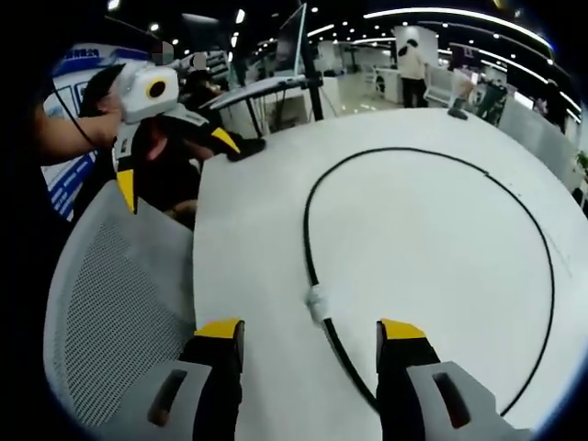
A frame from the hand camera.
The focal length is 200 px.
additional distance the spot at pixel 423,170 beyond the spot at pixel 449,215	2.9 in
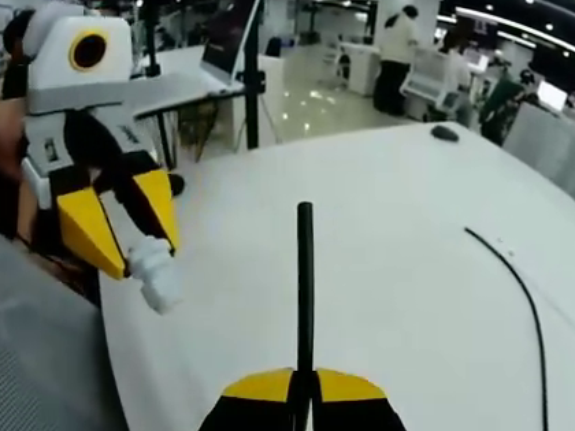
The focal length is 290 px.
additional distance the spot at pixel 315,93 beyond the spot at pixel 59,181	149.8 in
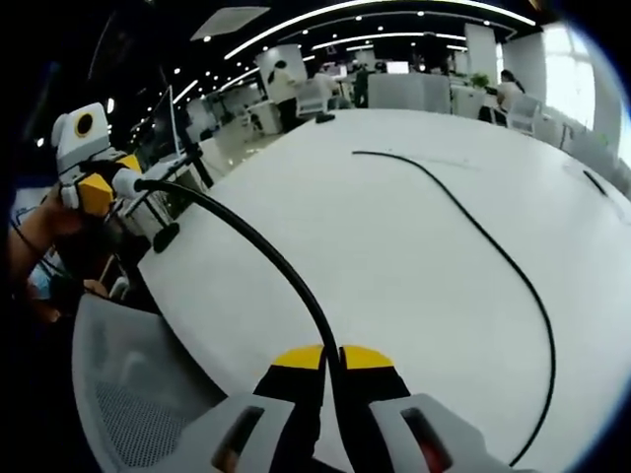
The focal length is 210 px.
additional distance the spot at pixel 262,108 beyond the spot at pixel 367,216	118.2 in
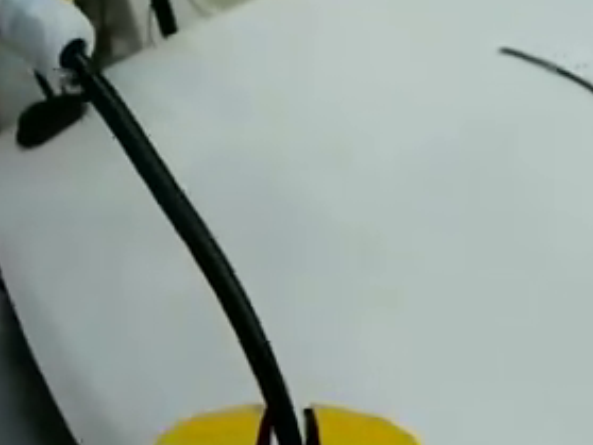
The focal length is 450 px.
additional distance the spot at pixel 88,245 beyond the spot at pixel 466,328	3.4 in
